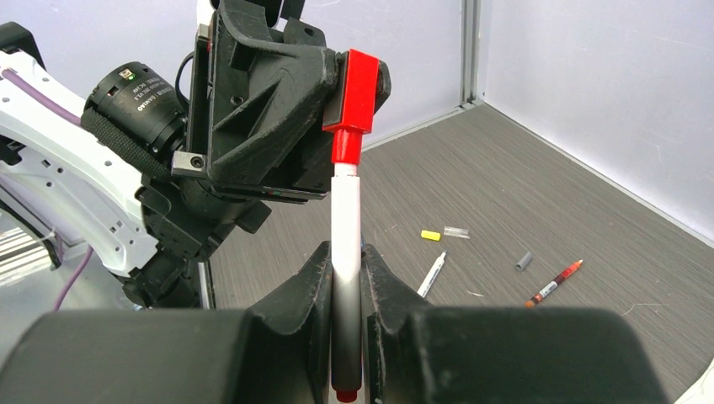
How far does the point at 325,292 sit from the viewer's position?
0.100 m

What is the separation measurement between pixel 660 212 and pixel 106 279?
98.1cm

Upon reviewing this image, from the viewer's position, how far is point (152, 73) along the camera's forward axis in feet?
0.826

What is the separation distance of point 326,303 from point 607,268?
56.7 cm

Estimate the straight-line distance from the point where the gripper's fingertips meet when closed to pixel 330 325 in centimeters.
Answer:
4.5

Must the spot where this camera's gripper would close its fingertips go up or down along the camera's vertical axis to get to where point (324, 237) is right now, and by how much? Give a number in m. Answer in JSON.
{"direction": "down", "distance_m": 0.039}

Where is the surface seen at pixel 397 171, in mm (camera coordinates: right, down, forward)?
(94, -74, 762)

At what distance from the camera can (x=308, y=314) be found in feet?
0.250

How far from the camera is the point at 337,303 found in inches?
4.28

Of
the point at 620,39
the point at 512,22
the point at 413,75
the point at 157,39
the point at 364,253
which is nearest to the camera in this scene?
the point at 364,253

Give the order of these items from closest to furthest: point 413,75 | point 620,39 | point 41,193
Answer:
point 41,193 → point 620,39 → point 413,75

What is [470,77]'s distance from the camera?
3.008ft

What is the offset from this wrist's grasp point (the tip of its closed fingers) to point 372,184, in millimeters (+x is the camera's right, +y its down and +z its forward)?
(44, -63, 598)

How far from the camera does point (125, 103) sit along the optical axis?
0.229m

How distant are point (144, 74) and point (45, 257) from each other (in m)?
0.770

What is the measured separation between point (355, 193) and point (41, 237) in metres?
0.895

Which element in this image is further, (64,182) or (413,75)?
(413,75)

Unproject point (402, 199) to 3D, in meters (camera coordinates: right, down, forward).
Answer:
(0.095, -0.014, 0.702)

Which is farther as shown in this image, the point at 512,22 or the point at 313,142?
the point at 512,22

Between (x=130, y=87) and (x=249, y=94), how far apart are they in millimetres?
122

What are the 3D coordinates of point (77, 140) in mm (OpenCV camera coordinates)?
(-223, -54, 291)

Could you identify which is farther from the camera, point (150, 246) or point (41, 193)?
point (150, 246)

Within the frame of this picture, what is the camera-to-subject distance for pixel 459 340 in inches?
1.26

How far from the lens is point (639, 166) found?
59.8cm

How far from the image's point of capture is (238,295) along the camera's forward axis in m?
0.611

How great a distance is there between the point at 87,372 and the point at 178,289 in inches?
23.85

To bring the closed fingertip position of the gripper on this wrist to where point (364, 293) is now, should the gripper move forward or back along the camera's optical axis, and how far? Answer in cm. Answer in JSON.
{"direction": "back", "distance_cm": 5.2}
